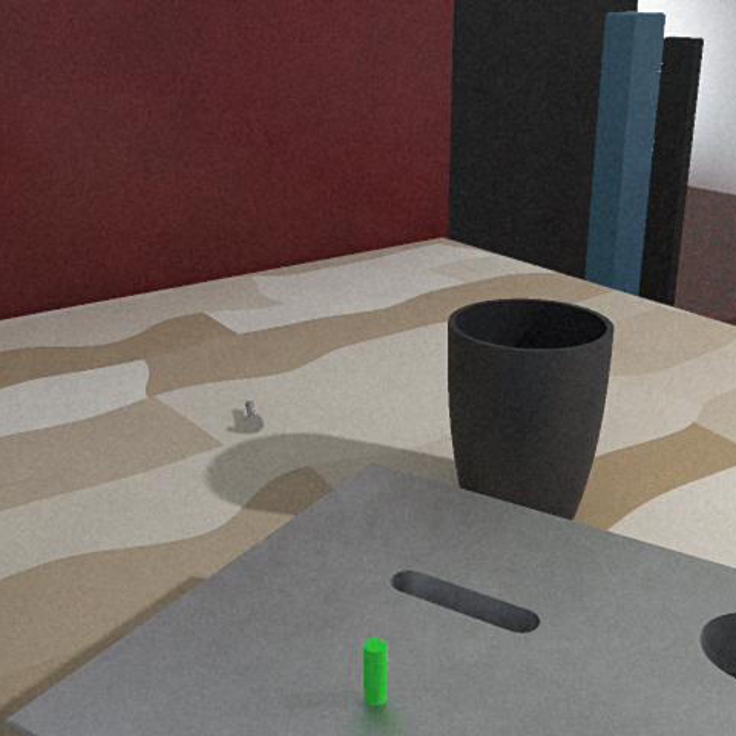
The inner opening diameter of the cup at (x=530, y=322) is 58mm.
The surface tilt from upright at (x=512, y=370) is 0 degrees.
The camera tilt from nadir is 69 degrees.
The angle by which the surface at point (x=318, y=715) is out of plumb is 90 degrees.
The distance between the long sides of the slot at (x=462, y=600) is 11mm.
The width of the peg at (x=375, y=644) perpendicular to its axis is 5mm.
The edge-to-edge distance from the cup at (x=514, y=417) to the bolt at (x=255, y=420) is 107mm.
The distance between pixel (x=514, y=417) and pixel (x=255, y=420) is 154mm.
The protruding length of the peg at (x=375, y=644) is 14mm.
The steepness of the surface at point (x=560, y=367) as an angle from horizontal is 90 degrees.
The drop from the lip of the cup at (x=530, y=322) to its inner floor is 77mm.
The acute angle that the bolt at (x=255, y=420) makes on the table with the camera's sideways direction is 79 degrees.
